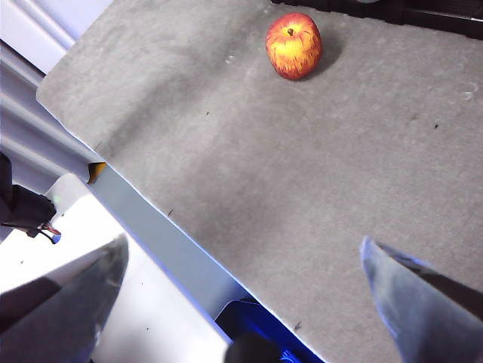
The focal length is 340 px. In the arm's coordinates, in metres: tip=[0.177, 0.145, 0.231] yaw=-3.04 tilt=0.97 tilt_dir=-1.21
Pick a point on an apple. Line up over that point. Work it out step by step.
Apple: pixel (293, 45)
Where the gripper would land: (332, 329)
Error right in the picture ≈ 0.004 m
Error up in the picture ≈ 0.303 m
Picture right, in the arm's axes = (cos(yaw), sin(yaw)) = (cos(-3.04), sin(-3.04)) = (-0.995, -0.101)
Picture up, in the arm's axes = (-sin(yaw), cos(yaw)) = (0.101, -0.995)
Move = error right · picture right + error up · picture up = 0.004 · (-0.995, -0.101) + 0.303 · (0.101, -0.995) = (0.027, -0.302) m
Goal = tip + move = (0.177, 0.145) + (0.027, -0.302) = (0.204, -0.157) m
Length of the move = √(0.027² + (-0.302)²) = 0.303 m
Lined up to begin with (within 0.02 m)? 0.303 ≥ 0.02, so no
